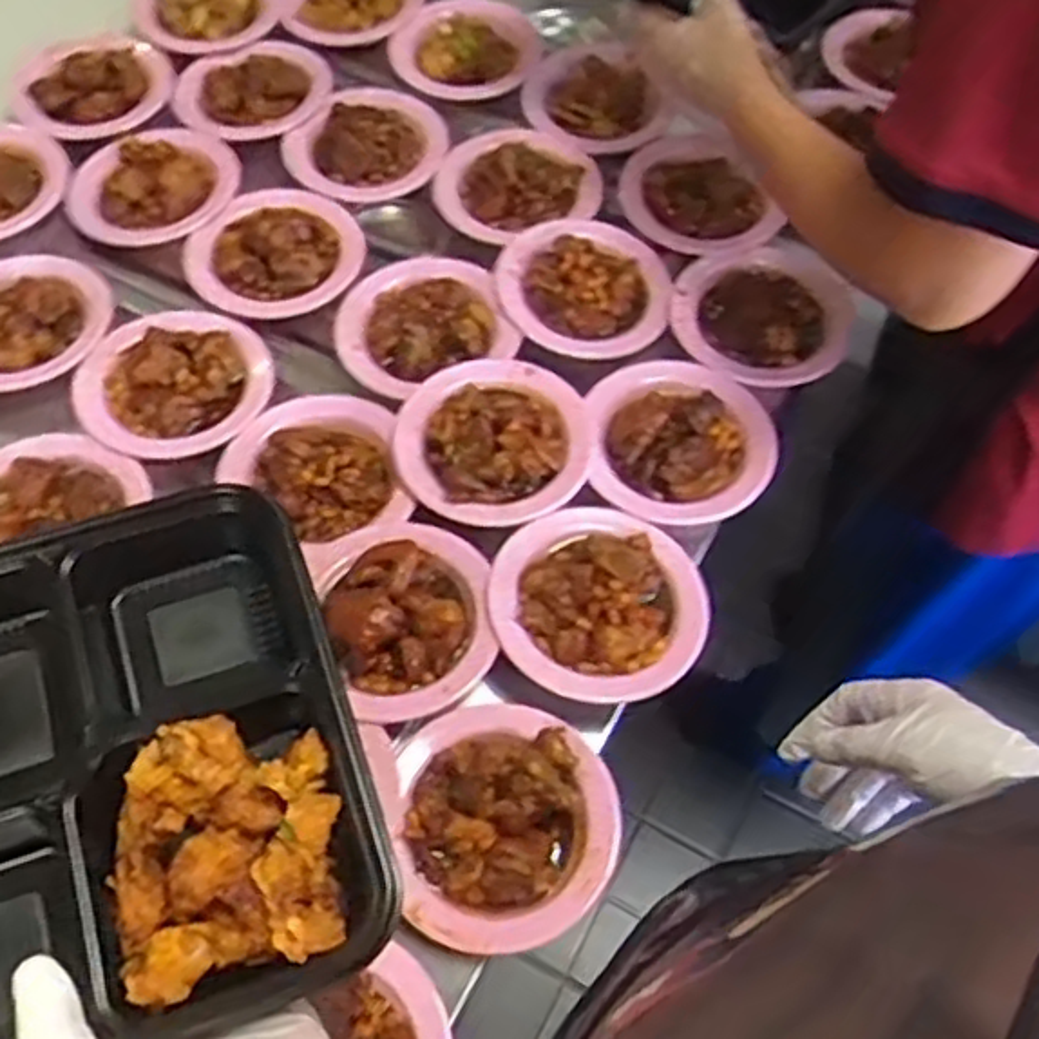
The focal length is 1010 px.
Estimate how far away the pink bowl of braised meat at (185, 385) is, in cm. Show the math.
Endpoints: (70, 388), (274, 388)
Physical size: about 16.2 cm
Size in pixels = 274 - 70 = 204 px
Depth = focal length * physical size / size in pixels = 1010 * 16.2 / 204 = 80.2 cm
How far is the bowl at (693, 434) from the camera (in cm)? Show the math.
Endpoints: (593, 444), (779, 444)
Physical size: about 14.5 cm
Size in pixels = 779 - 593 = 186 px
Depth = focal length * physical size / size in pixels = 1010 * 14.5 / 186 = 78.7 cm
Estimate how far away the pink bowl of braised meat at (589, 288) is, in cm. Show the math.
Endpoints: (494, 285), (672, 286)
Physical size: about 15.2 cm
Size in pixels = sqrt((672 - 494)^2 + (286 - 285)^2) = 178 px
Depth = focal length * physical size / size in pixels = 1010 * 15.2 / 178 = 86.2 cm
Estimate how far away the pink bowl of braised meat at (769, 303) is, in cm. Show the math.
Endpoints: (670, 314), (855, 314)
Physical size: about 15.7 cm
Size in pixels = 855 - 670 = 185 px
Depth = focal length * physical size / size in pixels = 1010 * 15.7 / 185 = 85.7 cm
